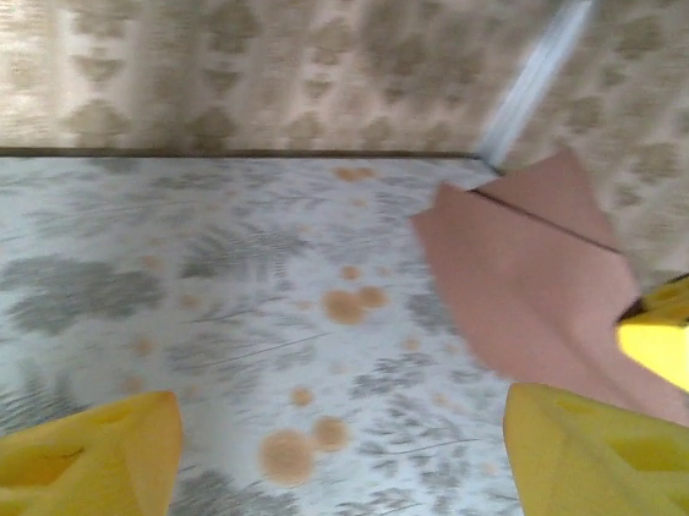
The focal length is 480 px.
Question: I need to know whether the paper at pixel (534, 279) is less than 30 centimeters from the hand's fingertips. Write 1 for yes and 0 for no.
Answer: 1

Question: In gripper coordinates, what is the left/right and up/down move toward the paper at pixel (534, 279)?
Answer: 10.1 centimeters right; 5.4 centimeters down

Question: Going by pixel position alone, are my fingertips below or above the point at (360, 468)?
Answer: above

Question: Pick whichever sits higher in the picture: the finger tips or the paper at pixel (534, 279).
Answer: the paper at pixel (534, 279)

